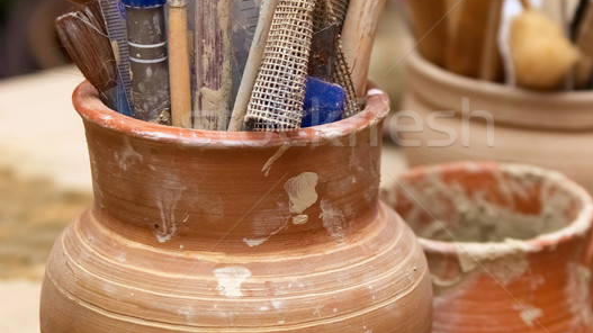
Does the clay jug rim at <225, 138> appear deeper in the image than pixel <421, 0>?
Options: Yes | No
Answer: No
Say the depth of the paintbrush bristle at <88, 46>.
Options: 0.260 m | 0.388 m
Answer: 0.388 m
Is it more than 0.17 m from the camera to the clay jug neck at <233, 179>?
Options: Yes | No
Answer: Yes
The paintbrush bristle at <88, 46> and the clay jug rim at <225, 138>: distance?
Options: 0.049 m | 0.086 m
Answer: 0.049 m
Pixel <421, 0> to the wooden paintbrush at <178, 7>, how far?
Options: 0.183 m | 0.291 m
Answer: 0.183 m
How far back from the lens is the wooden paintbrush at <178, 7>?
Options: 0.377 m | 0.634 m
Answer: 0.377 m
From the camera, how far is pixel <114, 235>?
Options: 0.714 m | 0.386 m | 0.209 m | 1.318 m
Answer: 0.386 m
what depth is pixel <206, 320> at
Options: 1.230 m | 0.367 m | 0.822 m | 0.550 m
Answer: 0.367 m
